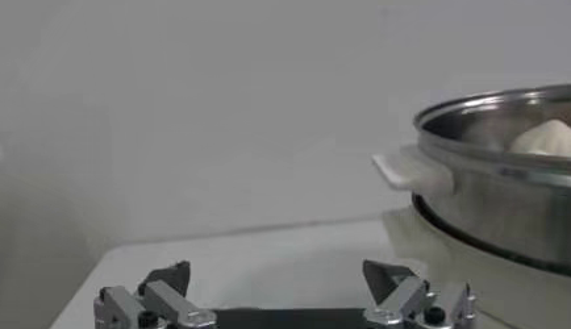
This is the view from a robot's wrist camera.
Work out how far point <471, 136> is from the camera's viewpoint. Report lengths in meters.
=> 0.463 meters.
If you stretched a string from point <129, 109> straight to point <211, 79>, how long would it be, in meters?
=> 0.136 meters.
Point <215, 153>: more than 0.4 meters from the lens or not? Reply YES or NO.
=> YES.
Estimate depth: point <382, 255>. Report lengths in meters.
=> 0.616 meters.
